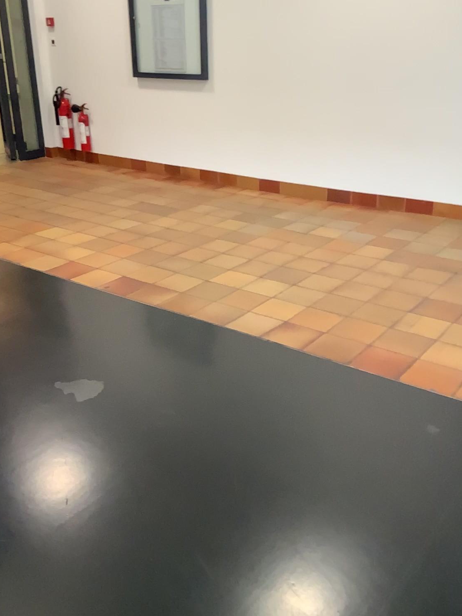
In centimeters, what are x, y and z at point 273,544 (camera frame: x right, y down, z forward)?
(13, 74, 205)

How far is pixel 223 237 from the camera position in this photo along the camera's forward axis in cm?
498

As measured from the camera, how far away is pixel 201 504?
222 centimetres

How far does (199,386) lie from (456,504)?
3.97 feet

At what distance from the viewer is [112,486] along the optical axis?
2.31 m

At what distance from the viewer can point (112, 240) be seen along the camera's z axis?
492 centimetres

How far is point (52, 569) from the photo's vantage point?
6.42 ft

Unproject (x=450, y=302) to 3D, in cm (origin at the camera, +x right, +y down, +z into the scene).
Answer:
(127, -3, 382)

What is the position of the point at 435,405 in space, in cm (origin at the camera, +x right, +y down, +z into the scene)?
(86, 41, 280)

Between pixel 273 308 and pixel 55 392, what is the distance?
4.50 feet

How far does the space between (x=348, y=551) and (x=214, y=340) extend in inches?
61.1

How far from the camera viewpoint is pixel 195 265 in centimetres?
442

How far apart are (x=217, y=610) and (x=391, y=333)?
1969mm

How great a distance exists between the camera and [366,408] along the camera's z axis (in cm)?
279

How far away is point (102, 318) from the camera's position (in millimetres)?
3652

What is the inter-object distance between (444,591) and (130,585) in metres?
0.90

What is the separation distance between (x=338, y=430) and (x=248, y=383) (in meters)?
0.52

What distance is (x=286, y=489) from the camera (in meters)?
2.30
